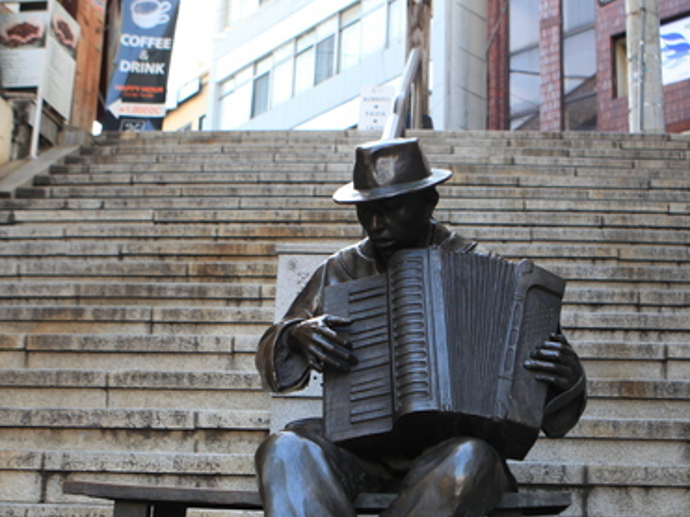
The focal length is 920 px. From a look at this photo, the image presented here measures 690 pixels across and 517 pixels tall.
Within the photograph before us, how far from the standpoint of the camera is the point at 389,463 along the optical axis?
10.2 feet

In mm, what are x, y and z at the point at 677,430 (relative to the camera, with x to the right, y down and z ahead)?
(1694, 874, 4564)

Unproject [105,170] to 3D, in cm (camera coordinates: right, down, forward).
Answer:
(-255, -93, 1011)

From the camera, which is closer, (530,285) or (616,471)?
(530,285)

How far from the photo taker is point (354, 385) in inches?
118

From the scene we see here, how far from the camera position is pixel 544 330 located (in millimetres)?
3014

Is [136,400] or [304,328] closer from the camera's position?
[304,328]

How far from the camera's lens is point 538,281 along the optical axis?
9.99 ft

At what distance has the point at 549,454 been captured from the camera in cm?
458

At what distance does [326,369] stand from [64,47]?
398 inches

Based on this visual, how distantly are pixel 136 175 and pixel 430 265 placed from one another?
23.1 feet

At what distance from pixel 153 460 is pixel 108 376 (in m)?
1.04

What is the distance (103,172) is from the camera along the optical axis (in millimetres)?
10054

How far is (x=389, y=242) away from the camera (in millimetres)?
3297

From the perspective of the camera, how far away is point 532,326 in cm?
299

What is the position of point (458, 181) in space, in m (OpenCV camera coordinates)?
(1.10, -0.74, 8.93)

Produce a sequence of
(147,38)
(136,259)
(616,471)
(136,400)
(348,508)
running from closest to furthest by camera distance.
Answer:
(348,508), (616,471), (136,400), (136,259), (147,38)

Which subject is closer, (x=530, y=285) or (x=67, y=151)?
(x=530, y=285)

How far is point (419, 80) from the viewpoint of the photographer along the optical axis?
16.1 meters

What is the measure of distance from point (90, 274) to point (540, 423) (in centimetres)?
488

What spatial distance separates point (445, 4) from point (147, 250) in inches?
829

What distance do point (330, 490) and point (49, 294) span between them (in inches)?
178

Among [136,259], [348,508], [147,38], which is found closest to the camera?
[348,508]
